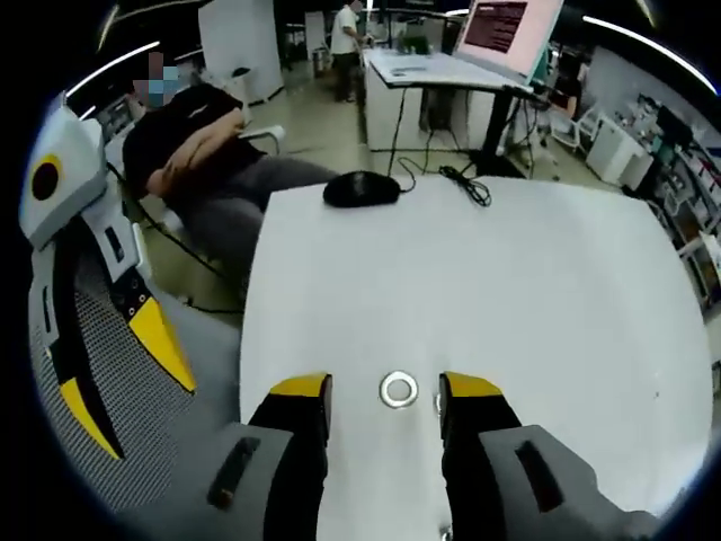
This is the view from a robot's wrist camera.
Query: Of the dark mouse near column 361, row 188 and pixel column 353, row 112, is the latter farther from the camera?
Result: Yes.
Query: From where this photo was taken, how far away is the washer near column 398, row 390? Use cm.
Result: 20.2
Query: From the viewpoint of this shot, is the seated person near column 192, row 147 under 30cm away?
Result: No.
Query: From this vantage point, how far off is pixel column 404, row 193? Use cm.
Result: 35.7
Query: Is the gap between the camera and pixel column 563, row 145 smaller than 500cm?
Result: Yes.
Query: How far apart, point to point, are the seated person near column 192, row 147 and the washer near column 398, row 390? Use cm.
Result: 90.6
